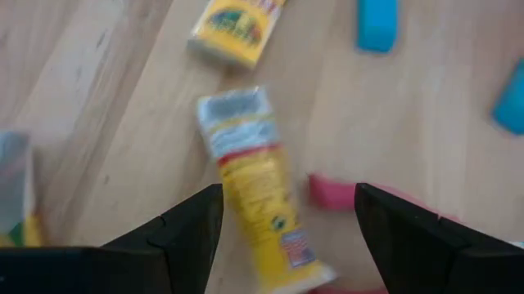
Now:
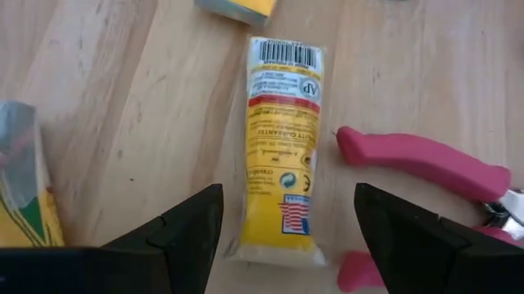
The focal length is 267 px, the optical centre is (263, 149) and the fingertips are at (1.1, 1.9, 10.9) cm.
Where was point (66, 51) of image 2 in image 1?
[65, 78]
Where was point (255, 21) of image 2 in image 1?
[242, 64]
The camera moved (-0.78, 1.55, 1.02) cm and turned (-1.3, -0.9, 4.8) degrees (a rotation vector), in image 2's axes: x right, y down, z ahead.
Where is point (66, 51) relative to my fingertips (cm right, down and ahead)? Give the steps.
Same point in image 1: (65, 78)
Lens distortion: small
Corrected for the turn = (65, 78) rotated by (1.3, 0.9, -4.8) degrees = (65, 89)
Disparity in y = 89 − 51 = 38 px
Pixels from centre = 89 − 149 = -60 px
Depth = (focal length × move down − pixels from centre × move ahead) ÷ disparity = (267 × 1.55 − (-60) × 1.02) ÷ 38 = (413.85 − (-61.2)) ÷ 38 = 475.05 ÷ 38 = 12.5 cm
Right of the camera = (x − centre x) × depth ÷ focal length = (66 − 263) × 12.5 ÷ 267 = -9.2 cm
Down from the camera = (y − centre y) × depth ÷ focal length = (51 − 149) × 12.5 ÷ 267 = -4.6 cm
From the fingertips = (right, down, depth) − fingertips = (-9.2, -4.6, 12.5) − (1.1, 1.9, 10.9) = (-10.3, -6.5, 1.6) cm
Between the fingers? no
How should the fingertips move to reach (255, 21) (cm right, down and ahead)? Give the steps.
Same point in image 1: (242, 64)
Lens distortion: small
Corrected for the turn = (242, 64) rotated by (1.3, 0.9, -4.8) degrees = (239, 59)
Disparity in y = 59 − 21 = 38 px
Pixels from centre = 59 − 149 = -90 px
Depth = (focal length × move down − pixels from centre × move ahead) ÷ disparity = (267 × 1.55 − (-90) × 1.02) ÷ 38 = (413.85 − (-91.8)) ÷ 38 = 505.65 ÷ 38 = 13.3 cm
Right of the camera = (x − centre x) × depth ÷ focal length = (255 − 263) × 13.3 ÷ 267 = -0.4 cm
Down from the camera = (y − centre y) × depth ÷ focal length = (21 − 149) × 13.3 ÷ 267 = -6.4 cm
From the fingertips = (right, down, depth) − fingertips = (-0.4, -6.4, 13.3) − (1.1, 1.9, 10.9) = (-1.5, -8.3, 2.4) cm
Between the fingers? no
